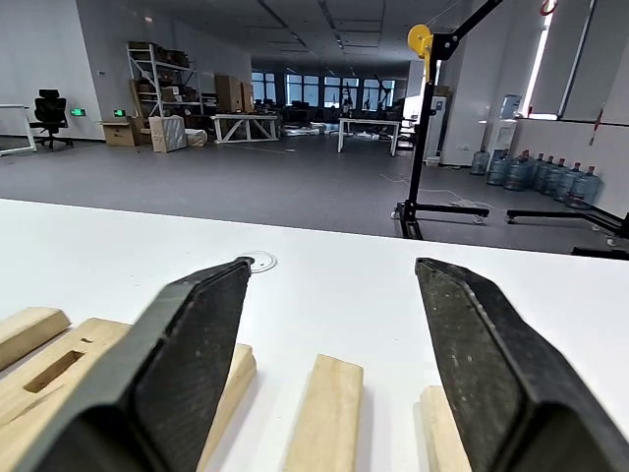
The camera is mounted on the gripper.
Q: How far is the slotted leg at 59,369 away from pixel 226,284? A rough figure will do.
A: 20 centimetres
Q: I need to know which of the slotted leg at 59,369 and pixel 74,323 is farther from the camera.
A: pixel 74,323
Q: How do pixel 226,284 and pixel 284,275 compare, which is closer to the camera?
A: pixel 226,284
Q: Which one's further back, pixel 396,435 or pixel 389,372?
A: pixel 389,372
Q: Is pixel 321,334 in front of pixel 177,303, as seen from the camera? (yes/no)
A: no
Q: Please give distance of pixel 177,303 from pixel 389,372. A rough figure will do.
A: 21 centimetres
